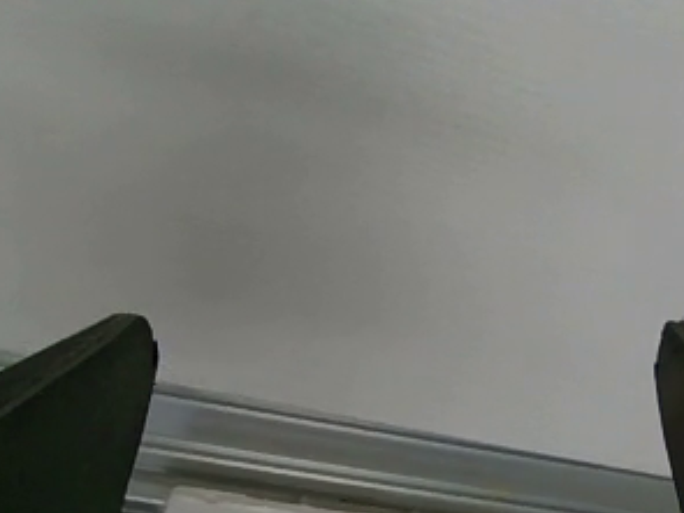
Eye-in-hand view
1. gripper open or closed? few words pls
Open, jaws wide apart
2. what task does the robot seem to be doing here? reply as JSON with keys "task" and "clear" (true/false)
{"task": "unknown, nothing is being held or worked on in view", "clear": false}
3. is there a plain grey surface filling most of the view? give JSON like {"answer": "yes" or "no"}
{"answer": "yes"}
4. What depth does the camera see the spot seen at (x=404, y=451) at? [mm] Roughly is fine.
393 mm
5. Tell me if the spot at (x=330, y=73) is farther away than the spot at (x=594, y=330).
No
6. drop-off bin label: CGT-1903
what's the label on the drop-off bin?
The drop-off bin label is CGT-1903.
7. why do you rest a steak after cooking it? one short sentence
Resting lets the juices settle back into the meat so fewer run out when you cut it.
